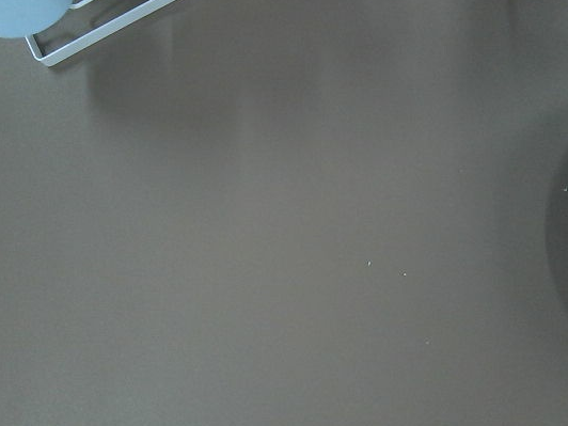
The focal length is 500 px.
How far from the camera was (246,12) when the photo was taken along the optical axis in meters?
0.385

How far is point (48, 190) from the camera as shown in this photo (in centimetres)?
38.7

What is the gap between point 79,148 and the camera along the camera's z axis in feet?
1.270

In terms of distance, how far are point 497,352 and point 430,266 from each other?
0.077 m

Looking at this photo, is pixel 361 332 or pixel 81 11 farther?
pixel 81 11

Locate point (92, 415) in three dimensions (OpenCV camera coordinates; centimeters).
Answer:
(-14.7, 15.5, 37.7)

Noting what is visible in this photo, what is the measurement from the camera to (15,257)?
38.6 cm

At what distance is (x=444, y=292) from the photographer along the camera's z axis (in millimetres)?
367

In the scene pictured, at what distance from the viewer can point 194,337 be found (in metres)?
0.375

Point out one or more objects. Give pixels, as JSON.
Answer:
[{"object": "white wire cup rack", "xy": [142, 8]}]

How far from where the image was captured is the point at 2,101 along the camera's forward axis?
392 mm

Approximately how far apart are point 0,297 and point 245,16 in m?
0.292

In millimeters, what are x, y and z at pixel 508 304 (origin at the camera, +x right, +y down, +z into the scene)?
(162, 66, 364)

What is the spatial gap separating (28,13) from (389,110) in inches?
9.85

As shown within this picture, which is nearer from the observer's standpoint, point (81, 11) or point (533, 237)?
point (533, 237)

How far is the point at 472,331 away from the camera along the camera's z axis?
1.194ft

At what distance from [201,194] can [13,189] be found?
5.96 inches
